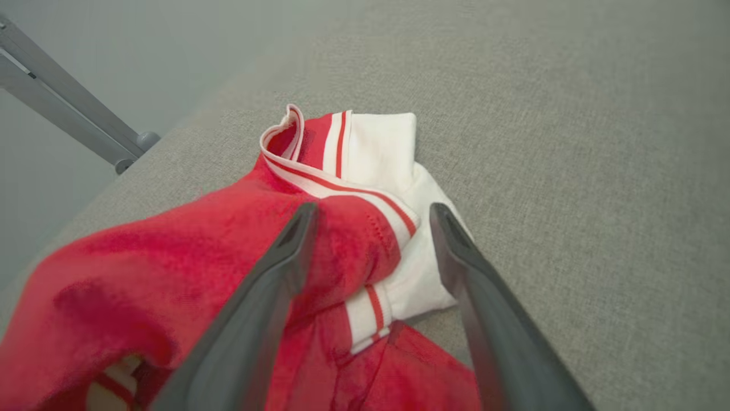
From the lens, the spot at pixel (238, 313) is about 63 millimeters away.
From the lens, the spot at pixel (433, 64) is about 239 millimeters away.
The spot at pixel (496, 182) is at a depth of 164 millimeters.
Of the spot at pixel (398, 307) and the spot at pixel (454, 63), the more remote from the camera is the spot at pixel (454, 63).
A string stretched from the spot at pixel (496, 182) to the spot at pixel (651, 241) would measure 83 millimeters.
